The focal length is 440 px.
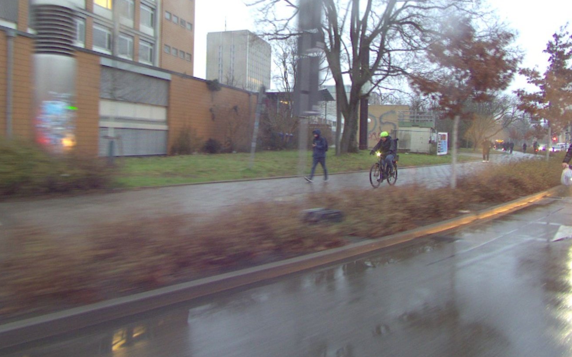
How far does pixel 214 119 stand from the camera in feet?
99.0

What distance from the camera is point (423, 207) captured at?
8.84 meters

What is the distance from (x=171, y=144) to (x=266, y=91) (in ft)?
40.7

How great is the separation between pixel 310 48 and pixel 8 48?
13842 mm

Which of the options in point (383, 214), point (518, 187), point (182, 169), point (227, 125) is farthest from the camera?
point (227, 125)

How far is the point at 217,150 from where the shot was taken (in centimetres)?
2902

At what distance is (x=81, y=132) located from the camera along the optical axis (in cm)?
1876

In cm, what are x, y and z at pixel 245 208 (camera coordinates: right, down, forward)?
(-61, 43, 658)

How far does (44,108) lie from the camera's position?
365 inches

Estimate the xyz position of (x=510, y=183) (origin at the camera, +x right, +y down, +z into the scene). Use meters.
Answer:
(5.98, 0.08, 12.61)

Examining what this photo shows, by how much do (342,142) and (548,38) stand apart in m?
10.3

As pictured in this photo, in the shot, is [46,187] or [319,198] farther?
[46,187]

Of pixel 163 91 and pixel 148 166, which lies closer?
pixel 148 166

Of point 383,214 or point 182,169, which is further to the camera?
point 182,169

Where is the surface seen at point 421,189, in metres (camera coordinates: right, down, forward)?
(2.75, 0.20, 9.42)

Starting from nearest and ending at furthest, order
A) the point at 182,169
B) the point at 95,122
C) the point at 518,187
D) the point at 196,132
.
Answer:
the point at 518,187 < the point at 182,169 < the point at 95,122 < the point at 196,132

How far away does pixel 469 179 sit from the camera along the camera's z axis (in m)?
13.6

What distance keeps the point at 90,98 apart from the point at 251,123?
13.4 m

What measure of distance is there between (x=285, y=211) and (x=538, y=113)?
672 inches

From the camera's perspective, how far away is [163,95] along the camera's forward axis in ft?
81.2

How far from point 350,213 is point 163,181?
5.77 meters

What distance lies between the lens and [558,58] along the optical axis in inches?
786

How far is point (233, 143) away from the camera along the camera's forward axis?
1184 inches
